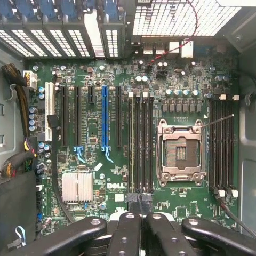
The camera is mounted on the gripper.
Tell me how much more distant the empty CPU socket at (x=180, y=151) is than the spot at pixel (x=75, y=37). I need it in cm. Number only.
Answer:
7.9
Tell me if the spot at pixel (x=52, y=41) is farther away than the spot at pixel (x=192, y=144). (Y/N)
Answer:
N.
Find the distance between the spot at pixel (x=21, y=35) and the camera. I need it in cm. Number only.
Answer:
23.6
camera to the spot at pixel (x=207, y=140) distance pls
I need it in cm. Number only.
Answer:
32.6
